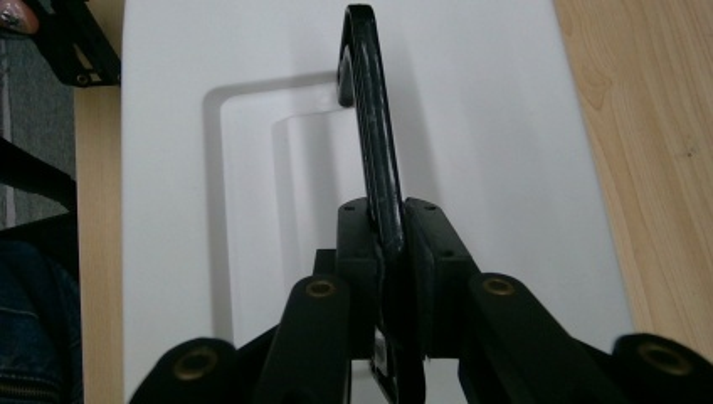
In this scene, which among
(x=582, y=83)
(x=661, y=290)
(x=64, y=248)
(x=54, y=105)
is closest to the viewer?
(x=661, y=290)

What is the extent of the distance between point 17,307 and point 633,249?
1.491 feet

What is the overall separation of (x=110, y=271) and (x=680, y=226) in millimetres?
426

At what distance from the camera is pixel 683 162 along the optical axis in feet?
0.897

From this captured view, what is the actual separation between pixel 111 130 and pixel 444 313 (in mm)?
320

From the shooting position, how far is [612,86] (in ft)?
0.938

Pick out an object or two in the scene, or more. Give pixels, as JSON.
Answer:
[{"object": "thin black bar", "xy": [370, 127]}]

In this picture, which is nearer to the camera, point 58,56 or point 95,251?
point 58,56

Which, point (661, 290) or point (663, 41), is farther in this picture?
point (663, 41)

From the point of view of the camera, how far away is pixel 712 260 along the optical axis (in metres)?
0.260

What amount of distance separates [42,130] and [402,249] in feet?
3.783

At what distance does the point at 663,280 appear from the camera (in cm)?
25.9

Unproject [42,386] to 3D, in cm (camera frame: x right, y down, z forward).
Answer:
(-22.8, 13.4, 26.5)

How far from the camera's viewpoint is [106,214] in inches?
11.13

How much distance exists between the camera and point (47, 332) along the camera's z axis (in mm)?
285

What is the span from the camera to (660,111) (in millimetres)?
281

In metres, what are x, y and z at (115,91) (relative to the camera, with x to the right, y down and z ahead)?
(-0.199, -0.092, 0.300)

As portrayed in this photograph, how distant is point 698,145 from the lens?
0.904 ft
